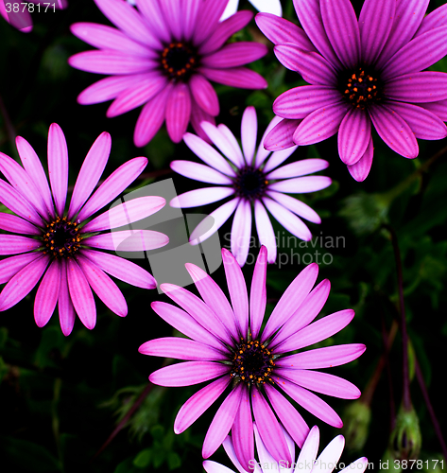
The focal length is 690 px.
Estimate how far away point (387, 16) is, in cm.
18.2
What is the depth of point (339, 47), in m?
0.19
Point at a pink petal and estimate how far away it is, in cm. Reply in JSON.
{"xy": [258, 293], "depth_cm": 18.2}
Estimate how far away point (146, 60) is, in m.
0.22
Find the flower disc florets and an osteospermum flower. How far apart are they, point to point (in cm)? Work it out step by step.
Flower disc florets: pixel (252, 362), depth ≈ 19.4 cm
Osteospermum flower: pixel (252, 357), depth ≈ 19.5 cm
Offset in the image plane ≈ 0.1 cm
Depth offset = 19.5 − 19.4 = 0.1 cm
Straight-line distance = √(offset in the image plane² + depth offset²) = √(0.1² + 0.1²) = 0.1 cm
